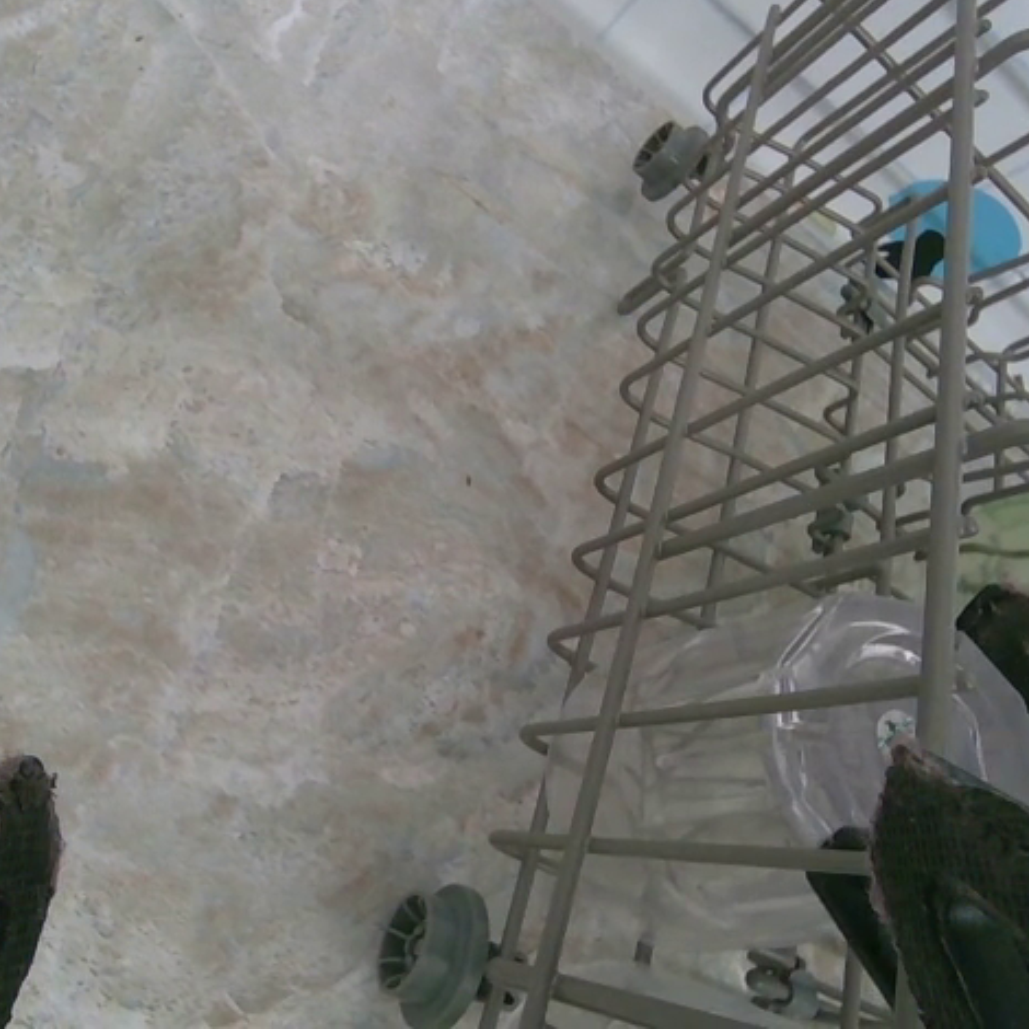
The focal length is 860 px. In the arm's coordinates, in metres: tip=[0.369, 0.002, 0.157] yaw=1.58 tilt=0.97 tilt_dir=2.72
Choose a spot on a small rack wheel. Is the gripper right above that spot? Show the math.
Small rack wheel: at (438, 953)
Where the gripper would land: (152, 824)
Offset right in the image ≈ 0.068 m
Offset up in the image ≈ -0.031 m
Image right, in the arm's axes = (cos(yaw), sin(yaw)) = (cos(1.58), sin(1.58)) = (-0.009, 1.000)
Image up, in the arm's axes = (-sin(yaw), cos(yaw)) = (-1.000, -0.009)
Move = offset right · image right + offset up · image up = 0.068 · (-0.009, 1.000) + (-0.031) · (-1.000, -0.009) = (0.030, 0.068) m
Goal = tip + move = (0.369, 0.002) + (0.030, 0.068) = (0.399, 0.070) m
Distance to move = √(0.030² + 0.068²) = 0.074 m
Lined up (within 0.02 m)? 0.074 ≥ 0.02, so no
